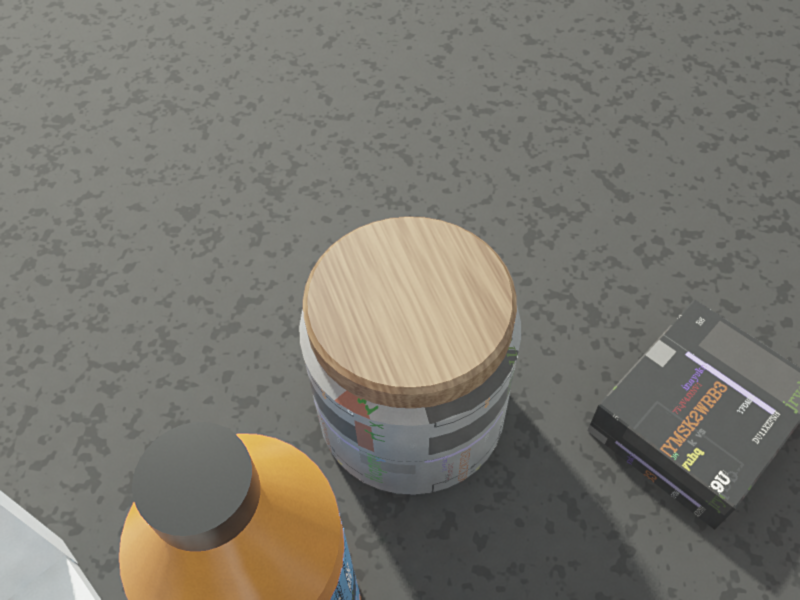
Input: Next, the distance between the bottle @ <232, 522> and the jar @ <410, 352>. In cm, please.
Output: 10.7 cm
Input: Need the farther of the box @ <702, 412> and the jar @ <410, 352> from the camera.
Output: the box
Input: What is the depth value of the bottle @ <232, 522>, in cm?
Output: 19.2 cm
